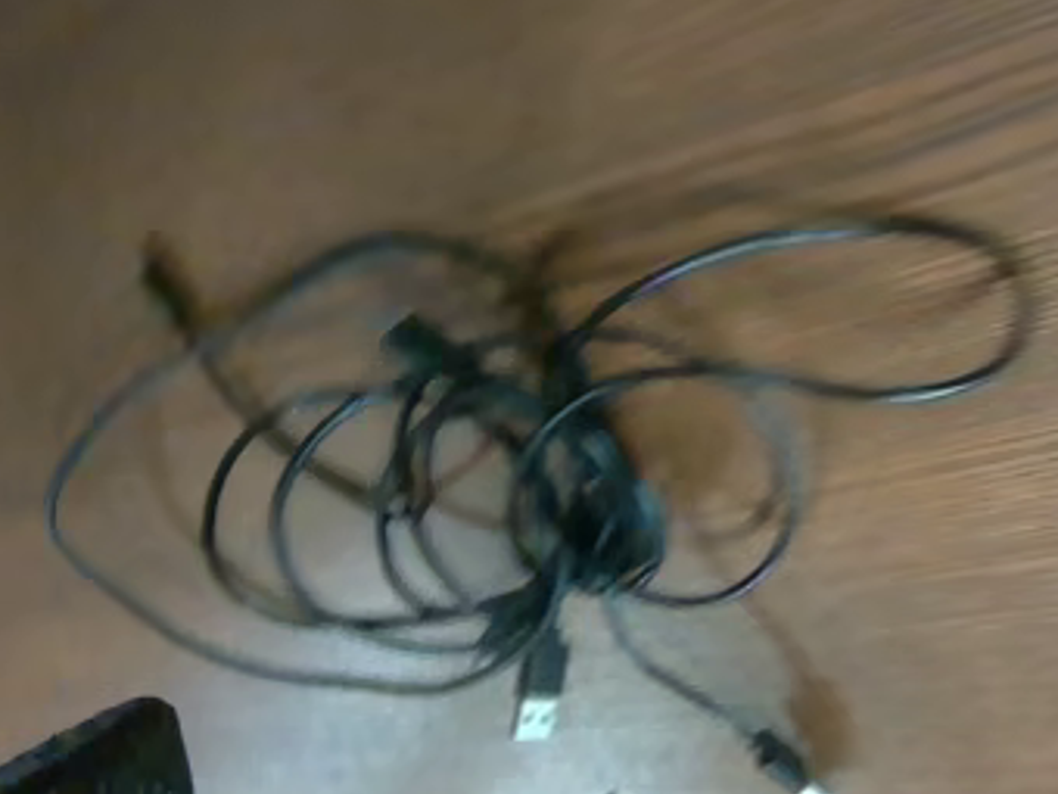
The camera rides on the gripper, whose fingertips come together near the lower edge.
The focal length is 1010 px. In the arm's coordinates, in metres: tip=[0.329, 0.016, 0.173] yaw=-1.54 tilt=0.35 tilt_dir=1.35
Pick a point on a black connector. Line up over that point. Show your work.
Black connector: at (776, 761)
Where the gripper would land: (928, 299)
Gap right in the image: about -0.035 m
Gap up in the image: about -0.153 m
Image right, in the arm's axes = (cos(yaw), sin(yaw)) = (cos(-1.54), sin(-1.54)) = (0.031, -1.000)
Image up, in the arm's axes = (-sin(yaw), cos(yaw)) = (1.000, 0.031)
Move = gap right * image right + gap up * image up = -0.035 * (0.031, -1.000) + (-0.153) * (1.000, 0.031) = (-0.154, 0.030) m
New position = tip + move = (0.329, 0.016) + (-0.154, 0.030) = (0.175, 0.046) m
Length of the move = sqrt((-0.154)^2 + 0.030^2) = 0.157 m
Already lined up (within 0.02 m)? 0.157 >= 0.02, so no
